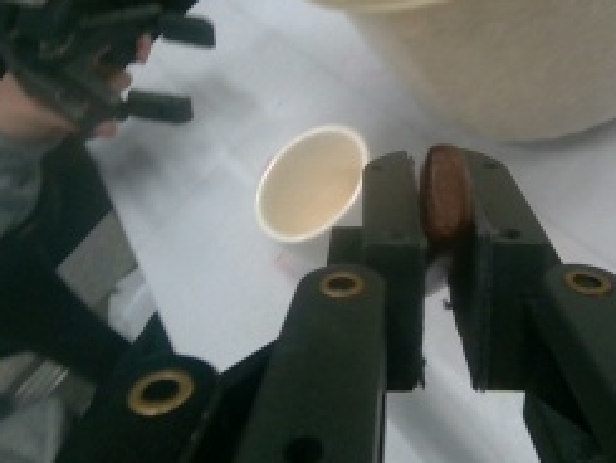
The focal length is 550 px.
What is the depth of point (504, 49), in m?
0.21
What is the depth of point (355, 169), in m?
0.29
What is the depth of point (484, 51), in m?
0.21
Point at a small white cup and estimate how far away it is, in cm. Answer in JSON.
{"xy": [310, 182], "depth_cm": 28.9}
